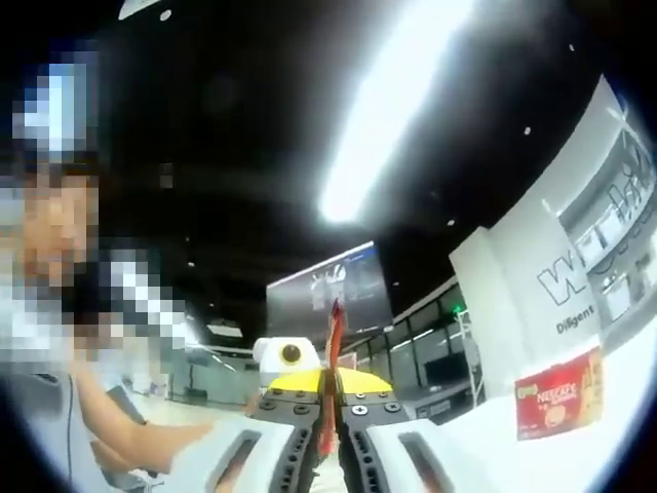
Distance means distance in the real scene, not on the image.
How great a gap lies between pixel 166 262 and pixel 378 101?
3381 millimetres

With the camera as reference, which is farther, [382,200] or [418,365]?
[418,365]

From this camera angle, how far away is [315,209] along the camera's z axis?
87.51 inches

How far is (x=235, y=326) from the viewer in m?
4.427

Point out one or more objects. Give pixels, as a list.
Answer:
- pouch [330,385]

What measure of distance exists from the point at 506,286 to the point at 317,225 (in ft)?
7.669

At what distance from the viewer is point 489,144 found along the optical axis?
146.9cm

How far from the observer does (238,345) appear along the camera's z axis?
5084mm

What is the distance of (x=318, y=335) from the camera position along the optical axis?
78.6cm

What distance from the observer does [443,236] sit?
2571 millimetres

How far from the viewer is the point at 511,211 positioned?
1.976 m

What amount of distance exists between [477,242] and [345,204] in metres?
1.858

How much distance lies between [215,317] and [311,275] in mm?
4128

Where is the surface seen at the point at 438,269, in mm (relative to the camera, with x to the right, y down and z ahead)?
(1748, 60, 3171)

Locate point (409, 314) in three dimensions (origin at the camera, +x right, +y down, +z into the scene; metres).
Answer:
(1.694, 1.044, 4.339)

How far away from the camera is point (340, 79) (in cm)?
119.6

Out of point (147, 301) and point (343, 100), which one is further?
point (147, 301)

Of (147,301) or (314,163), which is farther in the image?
(147,301)
